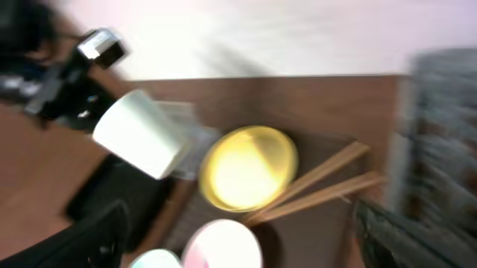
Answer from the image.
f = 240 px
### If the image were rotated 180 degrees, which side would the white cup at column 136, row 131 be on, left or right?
right

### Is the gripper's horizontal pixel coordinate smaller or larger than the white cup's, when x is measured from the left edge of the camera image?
larger

